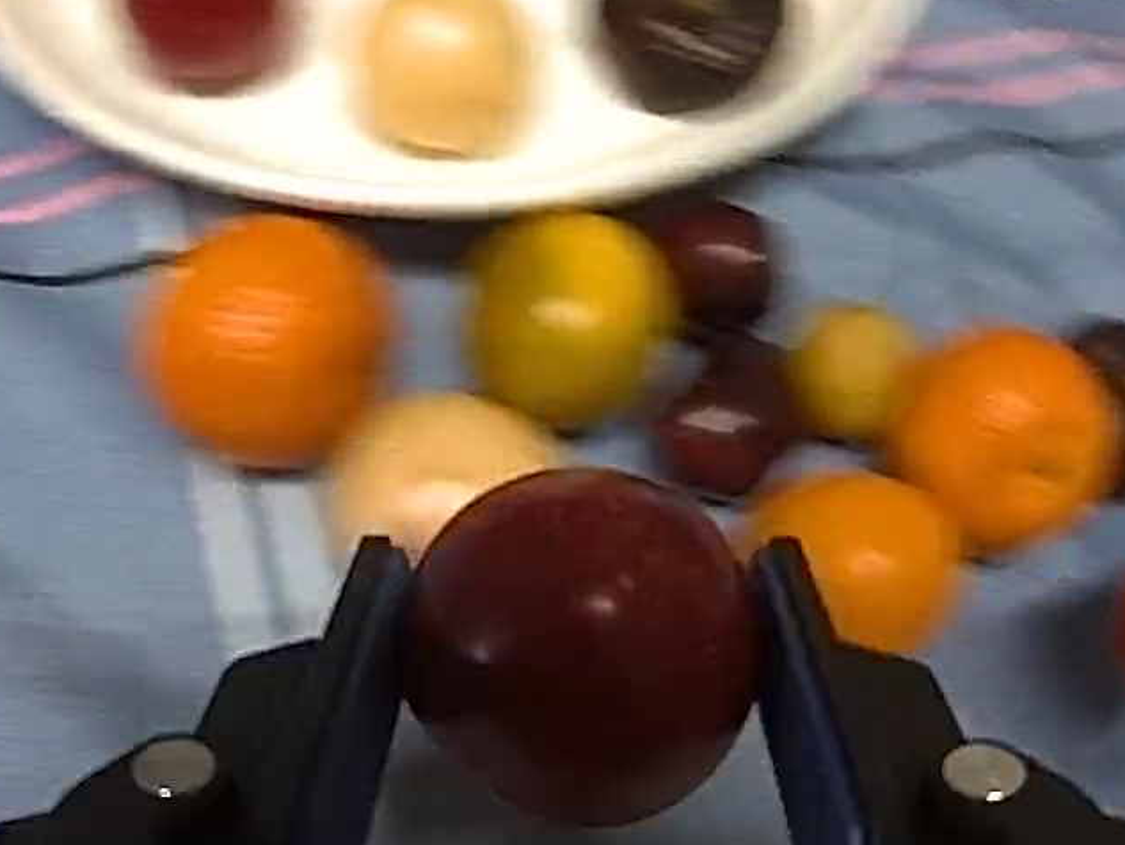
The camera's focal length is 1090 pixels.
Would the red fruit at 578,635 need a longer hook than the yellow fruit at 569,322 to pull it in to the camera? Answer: no
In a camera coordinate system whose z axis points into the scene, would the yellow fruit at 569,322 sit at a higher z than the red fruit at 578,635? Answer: yes
